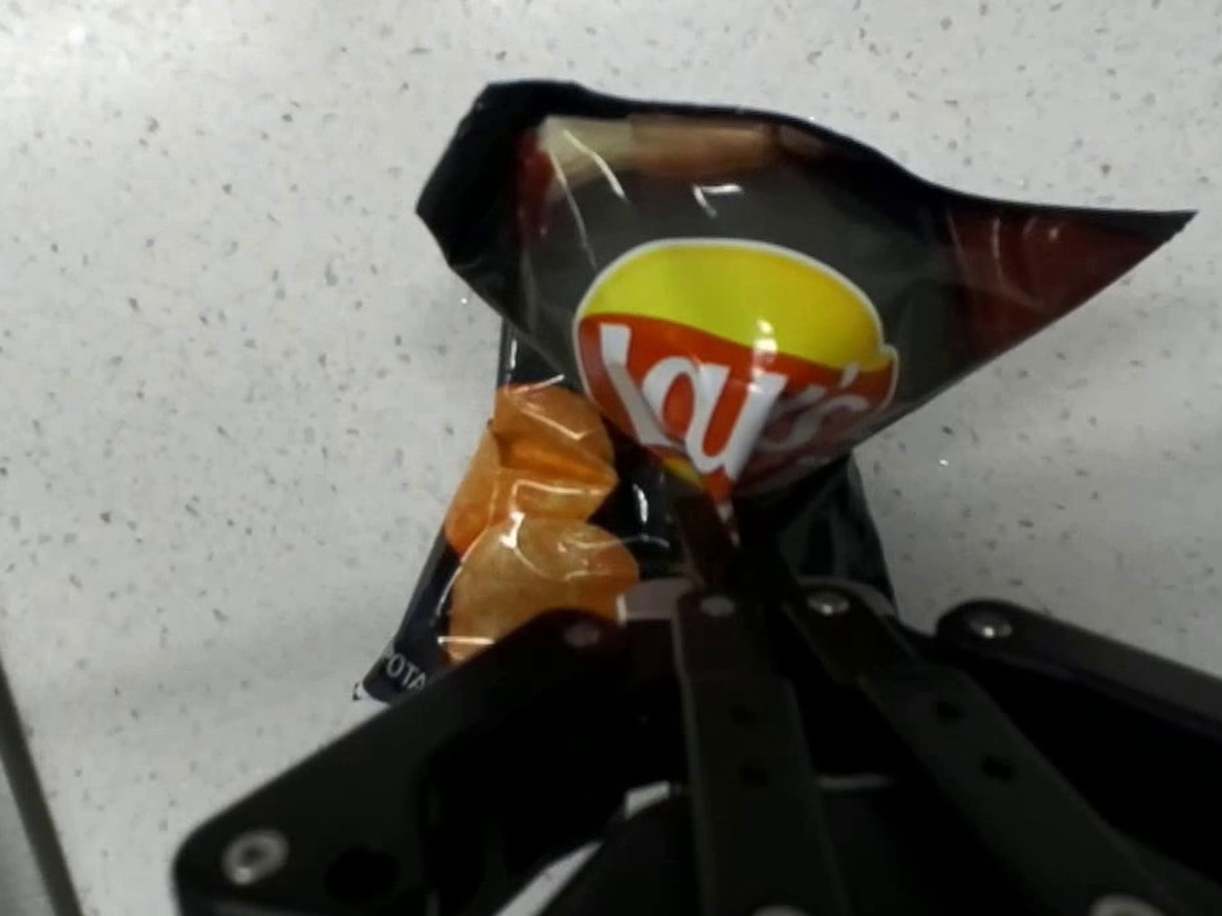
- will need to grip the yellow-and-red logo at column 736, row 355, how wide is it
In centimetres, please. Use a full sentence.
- The breadth of the yellow-and-red logo at column 736, row 355 is about 4.6 cm.
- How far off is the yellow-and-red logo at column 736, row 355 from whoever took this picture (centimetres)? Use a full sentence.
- The depth of the yellow-and-red logo at column 736, row 355 is 14.3 cm.
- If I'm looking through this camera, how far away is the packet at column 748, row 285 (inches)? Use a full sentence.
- Seen from the camera, the packet at column 748, row 285 lies at a depth of 5.6 in.
